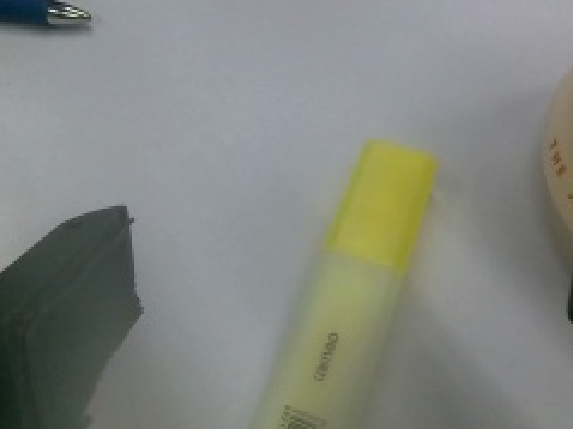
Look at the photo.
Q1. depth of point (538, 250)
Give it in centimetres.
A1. Approximately 15.4 cm.

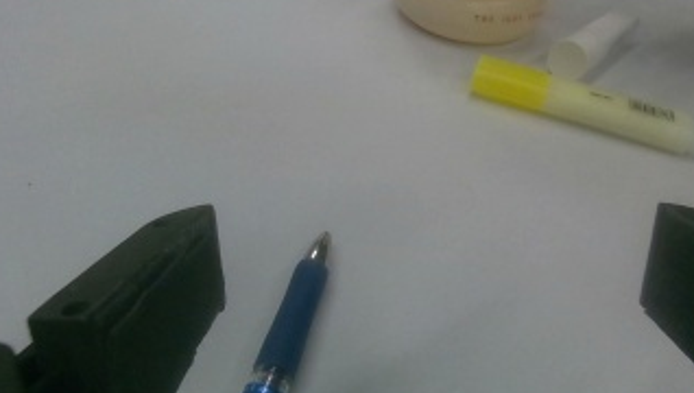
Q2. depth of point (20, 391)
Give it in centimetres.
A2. Approximately 5.7 cm.

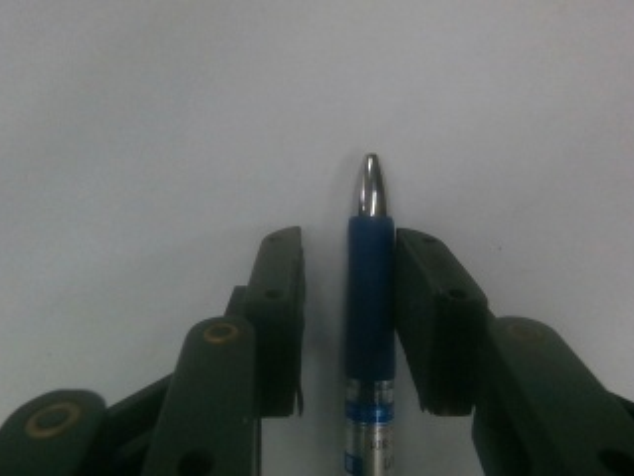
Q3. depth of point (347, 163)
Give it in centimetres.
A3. Approximately 11.6 cm.

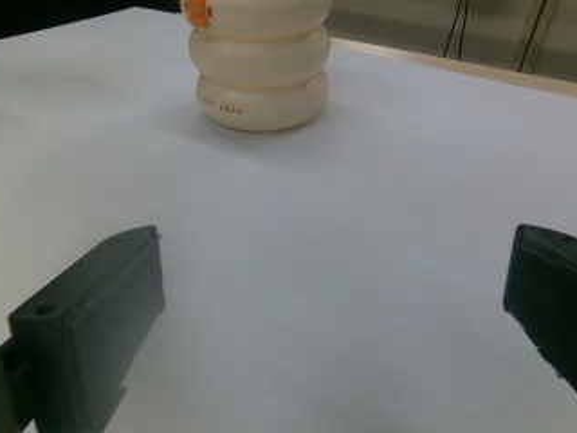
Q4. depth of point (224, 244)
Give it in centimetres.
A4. Approximately 20.0 cm.

